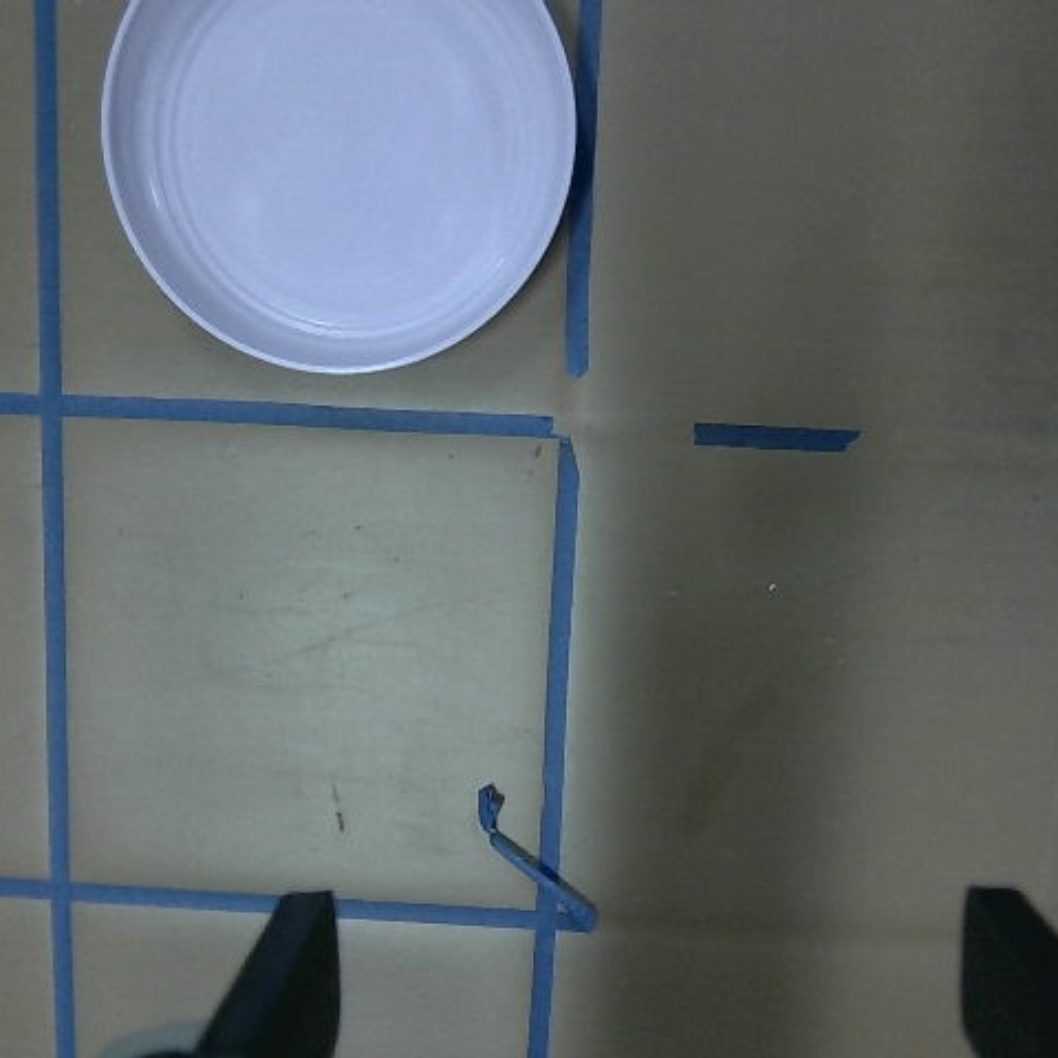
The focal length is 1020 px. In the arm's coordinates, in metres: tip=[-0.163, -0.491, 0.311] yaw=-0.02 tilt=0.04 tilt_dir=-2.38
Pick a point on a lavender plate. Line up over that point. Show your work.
Lavender plate: at (342, 177)
Going straight down, the gripper lands at: (624, 564)
Offset right in the picture ≈ -0.124 m
Offset up in the picture ≈ 0.175 m
Picture right, in the arm's axes = (cos(yaw), sin(yaw)) = (cos(-0.02), sin(-0.02)) = (1.000, -0.020)
Picture up, in the arm's axes = (-sin(yaw), cos(yaw)) = (0.020, 1.000)
Move = offset right · picture right + offset up · picture up = -0.124 · (1.000, -0.020) + 0.175 · (0.020, 1.000) = (-0.120, 0.177) m
New position = tip + move = (-0.163, -0.491) + (-0.120, 0.177) = (-0.283, -0.314) m
Length of the move = √((-0.120)² + 0.177²) = 0.214 m
Lined up already (within 0.02 m)? 0.214 ≥ 0.02, so no
